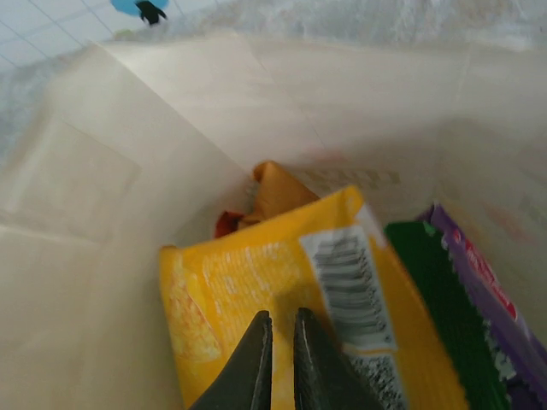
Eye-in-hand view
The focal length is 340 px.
If y counts upward from the bottom of the image, does max(y of the orange packet at <278, 192>, y of the yellow packet at <256, 290>) equal the y of the orange packet at <278, 192>? Return JSON.
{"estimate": "yes"}
With depth measured from the camera, does `depth(the orange packet at <278, 192>) < depth(the yellow packet at <256, 290>)` hold? Return JSON.
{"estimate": "no"}
Cutting the print down the middle and keeping only the right piece, would you still have most of the paper bag at <128, 213>? Return JSON.
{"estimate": "no"}
If someone said the yellow packet at <256, 290> is farther from the camera than the orange packet at <278, 192>, would they be right or wrong? Return JSON.
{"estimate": "wrong"}
If this photo were flipped upside down, would the yellow packet at <256, 290> appear above the orange packet at <278, 192>? Return JSON.
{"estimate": "yes"}
